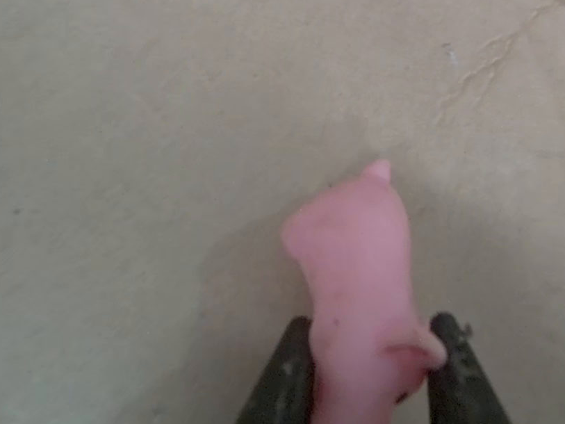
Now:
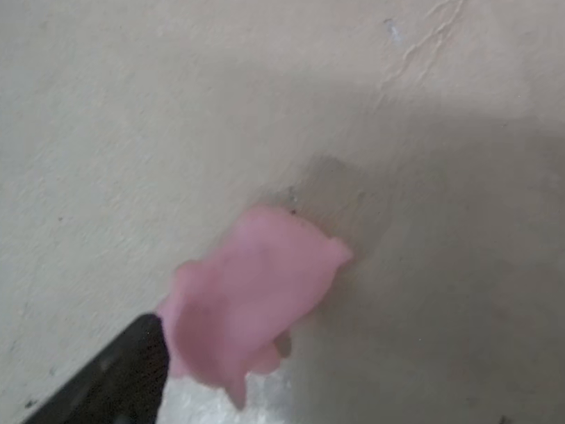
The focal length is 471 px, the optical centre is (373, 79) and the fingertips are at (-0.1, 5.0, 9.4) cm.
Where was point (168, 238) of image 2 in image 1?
[186, 247]
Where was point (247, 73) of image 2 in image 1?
[301, 67]
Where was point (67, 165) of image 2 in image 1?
[40, 139]
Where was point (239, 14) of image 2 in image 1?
[295, 5]
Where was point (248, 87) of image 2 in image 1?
[302, 82]
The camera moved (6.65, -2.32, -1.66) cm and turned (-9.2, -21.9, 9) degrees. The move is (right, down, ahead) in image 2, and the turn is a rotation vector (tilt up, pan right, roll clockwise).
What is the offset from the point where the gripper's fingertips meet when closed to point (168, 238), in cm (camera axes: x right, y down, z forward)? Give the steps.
In image 1: (186, 247)
Lens distortion: small
Corrected for the turn = (186, 247) rotated by (9.2, 21.9, -9) degrees = (398, 168)
Parallax in x = 398 − 168 = 230 px
Pixels from centre = 398 − 373 = 25 px
Depth = (focal length × move right − pixels from centre × move ahead) / parallax = (471 × 6.65 − 25 × (-1.66)) / 230 = (3132.15 − (-41.5)) / 230 = 3173.65 / 230 = 13.8 cm
Right of the camera ≈ -6.0 cm
Down from the camera ≈ 4.3 cm
Offset = (right, down, depth) − fingertips = (-6.0, 4.3, 13.8) − (-0.1, 5.0, 9.4) = (-5.9, -0.7, 4.4) cm
Would the fingertips close on that exact spot? no
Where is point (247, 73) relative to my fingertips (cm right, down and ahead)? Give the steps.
In image 1: (301, 67)
Lens distortion: small
Corrected for the turn = (301, 67) rotated by (9.2, 21.9, -9) degrees = (476, -14)
Parallax in x = 476 − 247 = 229 px
Pixels from centre = 476 − 373 = 103 px
Depth = (focal length × move right − pixels from centre × move ahead) / parallax = (471 × 6.65 − 103 × (-1.66)) / 229 = (3132.15 − (-170.98)) / 229 = 3303.13 / 229 = 14.4 cm
Right of the camera = (x − centre x) × depth / focal length = (247 − 373) × 14.4 / 471 = -3.9 cm
Down from the camera = (y − centre y) × depth / focal length = (73 − 79) × 14.4 / 471 = -0.2 cm
Offset = (right, down, depth) − fingertips = (-3.9, -0.2, 14.4) − (-0.1, 5.0, 9.4) = (-3.8, -5.2, 5.0) cm
Would the fingertips close on that exact spot? no
